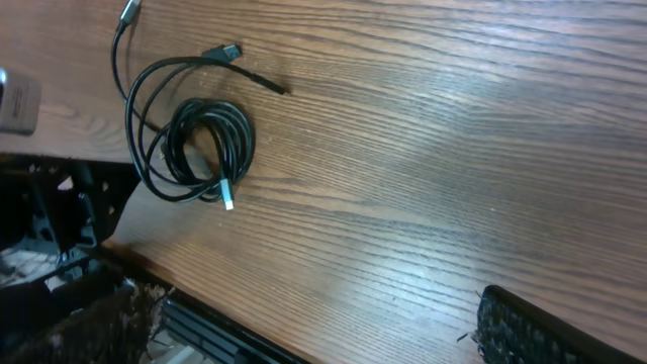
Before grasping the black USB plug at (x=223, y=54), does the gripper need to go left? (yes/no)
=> yes
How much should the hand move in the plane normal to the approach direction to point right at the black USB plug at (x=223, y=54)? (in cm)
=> 9.2 cm to the left, 5.2 cm up
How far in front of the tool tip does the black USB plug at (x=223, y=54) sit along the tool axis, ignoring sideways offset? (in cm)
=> about 25.5 cm
